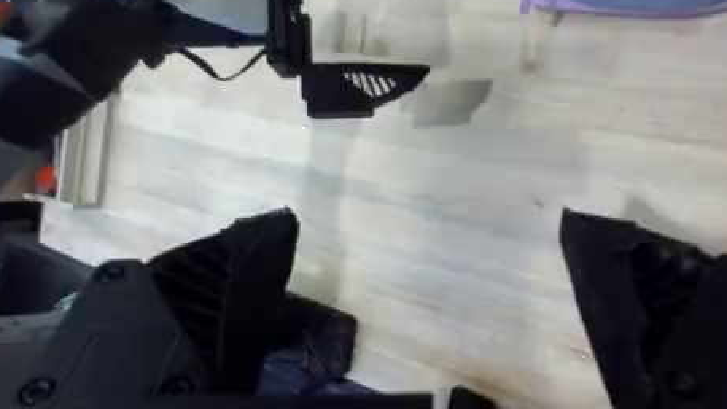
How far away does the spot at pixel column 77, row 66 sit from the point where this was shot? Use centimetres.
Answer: 37.1 cm
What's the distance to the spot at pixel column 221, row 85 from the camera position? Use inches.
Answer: 30.7 in
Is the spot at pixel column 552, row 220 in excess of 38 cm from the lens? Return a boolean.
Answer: true
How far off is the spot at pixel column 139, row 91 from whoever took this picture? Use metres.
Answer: 0.882 m
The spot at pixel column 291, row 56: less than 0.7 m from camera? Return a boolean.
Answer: true
